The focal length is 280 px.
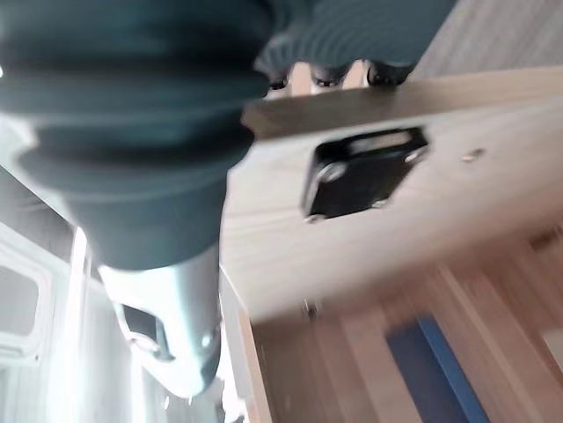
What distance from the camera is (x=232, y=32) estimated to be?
0.145 feet

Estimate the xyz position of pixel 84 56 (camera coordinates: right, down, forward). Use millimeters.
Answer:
(-24, -22, 36)

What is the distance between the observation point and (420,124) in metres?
0.093

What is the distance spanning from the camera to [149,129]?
4.4cm

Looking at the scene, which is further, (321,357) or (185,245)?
(321,357)

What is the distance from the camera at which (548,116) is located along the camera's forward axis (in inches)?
4.46

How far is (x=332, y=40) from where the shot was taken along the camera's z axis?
0.216 ft

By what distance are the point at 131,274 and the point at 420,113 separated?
0.100 metres

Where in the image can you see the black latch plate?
[360,172]

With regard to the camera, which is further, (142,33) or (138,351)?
(138,351)

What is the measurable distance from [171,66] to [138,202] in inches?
0.96

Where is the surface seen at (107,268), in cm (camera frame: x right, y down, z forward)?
(-3.7, 1.0, 6.5)

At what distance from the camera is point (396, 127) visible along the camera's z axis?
9.0 centimetres

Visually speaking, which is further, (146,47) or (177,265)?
(177,265)

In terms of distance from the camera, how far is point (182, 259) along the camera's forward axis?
0.066 m

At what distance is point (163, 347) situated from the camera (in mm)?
87

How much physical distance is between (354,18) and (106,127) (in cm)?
6.0

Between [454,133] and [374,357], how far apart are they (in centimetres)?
51.8
